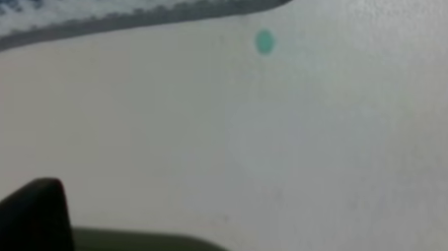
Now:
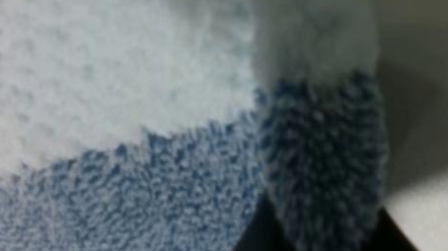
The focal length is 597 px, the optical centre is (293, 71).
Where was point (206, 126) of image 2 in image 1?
out of view
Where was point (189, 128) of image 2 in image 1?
out of view
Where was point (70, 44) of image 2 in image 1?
out of view
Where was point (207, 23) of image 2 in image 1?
out of view
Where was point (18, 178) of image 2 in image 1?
out of view
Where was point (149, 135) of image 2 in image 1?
out of view
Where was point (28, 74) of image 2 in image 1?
out of view
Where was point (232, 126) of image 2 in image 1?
out of view
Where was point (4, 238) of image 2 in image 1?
out of view
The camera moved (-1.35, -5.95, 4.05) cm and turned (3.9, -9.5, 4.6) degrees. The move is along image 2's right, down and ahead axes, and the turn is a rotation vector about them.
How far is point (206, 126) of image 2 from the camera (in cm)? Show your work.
Match in image 1: out of view, so can't triangulate
Depth by eye ≈ 11.1 cm
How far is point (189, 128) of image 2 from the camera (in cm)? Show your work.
Match in image 1: out of view, so can't triangulate
Depth by eye ≈ 11.3 cm
